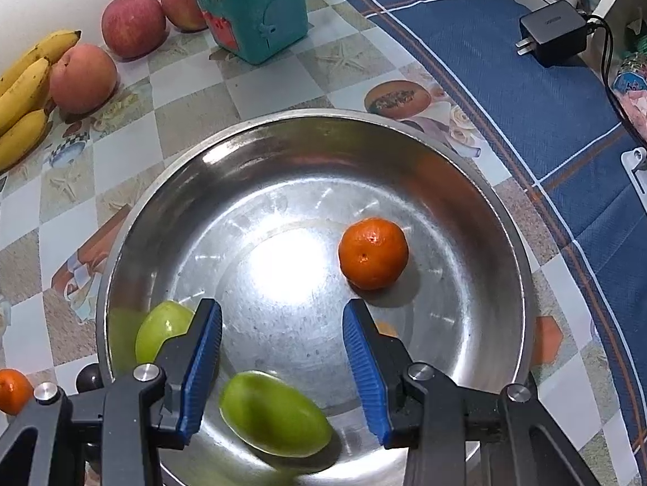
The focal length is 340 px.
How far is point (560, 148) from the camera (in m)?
0.192
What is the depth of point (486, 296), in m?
0.156
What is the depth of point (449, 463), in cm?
4.6
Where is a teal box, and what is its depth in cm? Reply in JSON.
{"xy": [264, 15], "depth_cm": 23.5}
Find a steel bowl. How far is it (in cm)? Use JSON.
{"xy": [314, 118], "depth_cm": 19.9}
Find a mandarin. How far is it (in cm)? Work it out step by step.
Location: (373, 253)
Edge pixels: (362, 219), (385, 289)
Size in the image = √((385 - 362)² + (289 - 219)²) = 74 px
Actual size ≈ 3.7 cm
Distance from the camera = focal length × actual size / size in the image = 340 × 3.7 / 74 = 17.0 cm
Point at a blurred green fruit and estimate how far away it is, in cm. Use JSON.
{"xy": [275, 414], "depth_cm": 12.8}
